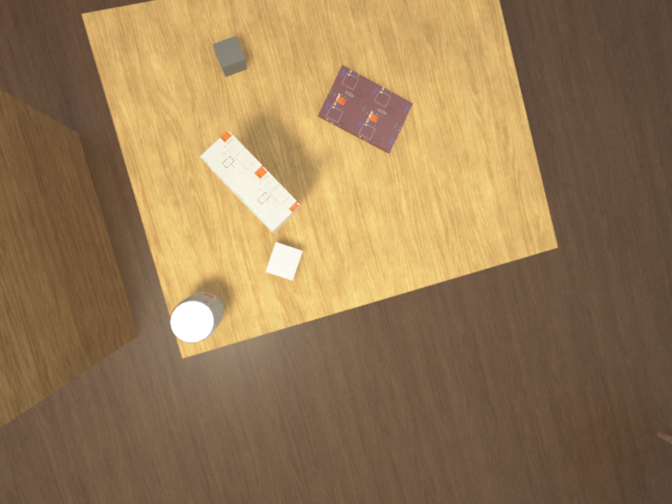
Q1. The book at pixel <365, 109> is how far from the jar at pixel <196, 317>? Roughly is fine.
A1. 55 centimetres

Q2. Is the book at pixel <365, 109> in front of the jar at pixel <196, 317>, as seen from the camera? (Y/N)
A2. N

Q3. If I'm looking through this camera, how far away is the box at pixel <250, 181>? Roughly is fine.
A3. 67 centimetres

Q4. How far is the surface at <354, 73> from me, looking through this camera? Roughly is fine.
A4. 90 centimetres

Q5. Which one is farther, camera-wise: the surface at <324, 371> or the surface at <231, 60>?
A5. the surface at <324, 371>

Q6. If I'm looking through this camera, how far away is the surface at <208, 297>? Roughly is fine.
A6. 82 centimetres

